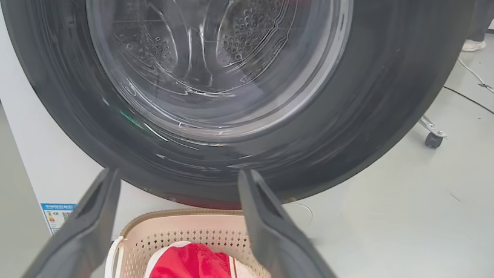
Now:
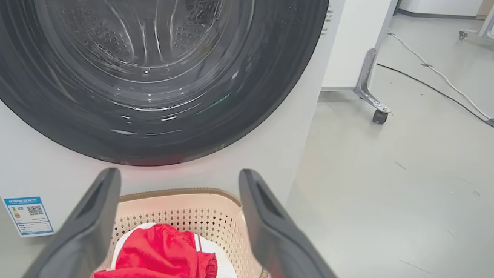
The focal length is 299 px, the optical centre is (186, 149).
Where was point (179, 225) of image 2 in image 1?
[214, 245]
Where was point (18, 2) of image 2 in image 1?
[72, 10]
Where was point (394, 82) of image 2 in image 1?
[449, 102]
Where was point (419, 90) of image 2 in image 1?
[476, 113]
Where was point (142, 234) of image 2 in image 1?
[176, 253]
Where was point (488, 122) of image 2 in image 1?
out of view
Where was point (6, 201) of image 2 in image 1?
[42, 206]
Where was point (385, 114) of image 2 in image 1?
[439, 139]
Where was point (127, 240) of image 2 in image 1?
[160, 258]
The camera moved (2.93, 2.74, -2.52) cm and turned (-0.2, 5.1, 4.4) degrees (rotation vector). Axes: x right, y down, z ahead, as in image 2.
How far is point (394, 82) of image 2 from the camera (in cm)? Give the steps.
Match in image 1: (449, 102)
Lens distortion: too large to triangulate
Depth ≈ 146.4 cm
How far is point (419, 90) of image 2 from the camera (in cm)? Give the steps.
Match in image 1: (476, 113)
Lens distortion: too large to triangulate
Depth ≈ 139.2 cm
